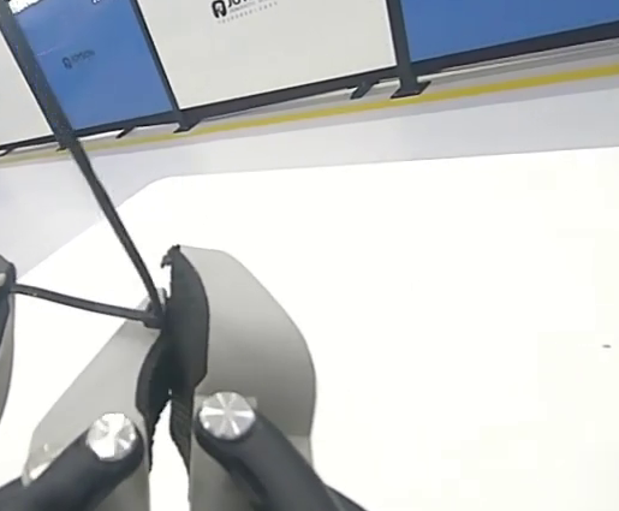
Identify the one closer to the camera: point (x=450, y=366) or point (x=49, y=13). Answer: point (x=450, y=366)
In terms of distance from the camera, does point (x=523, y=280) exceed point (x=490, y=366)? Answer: yes
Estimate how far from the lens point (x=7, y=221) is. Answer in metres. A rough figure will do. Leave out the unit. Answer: 2.8
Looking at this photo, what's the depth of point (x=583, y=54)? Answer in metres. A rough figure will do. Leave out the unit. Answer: 2.2
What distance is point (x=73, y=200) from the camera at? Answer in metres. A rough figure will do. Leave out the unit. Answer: 2.7
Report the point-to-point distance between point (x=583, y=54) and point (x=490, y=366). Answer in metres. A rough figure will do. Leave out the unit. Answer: 2.2
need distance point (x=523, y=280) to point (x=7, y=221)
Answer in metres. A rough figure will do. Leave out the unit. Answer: 3.1
